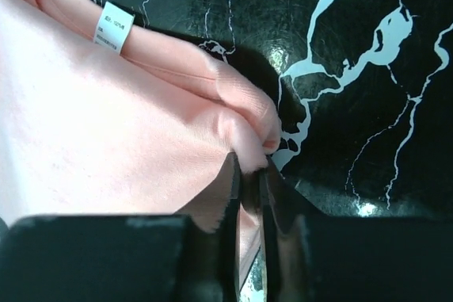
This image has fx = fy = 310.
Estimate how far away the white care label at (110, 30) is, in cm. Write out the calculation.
Real size ≈ 2.1 cm
Edges: (104, 46), (120, 10)
Apparent size = sqrt((120 - 104)^2 + (46 - 10)^2) = 39 px
Depth = focal length * real size / apparent size = 310 * 2.1 / 39 = 16.7 cm
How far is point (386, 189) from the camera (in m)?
0.128
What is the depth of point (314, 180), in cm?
14.4
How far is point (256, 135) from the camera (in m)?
0.135
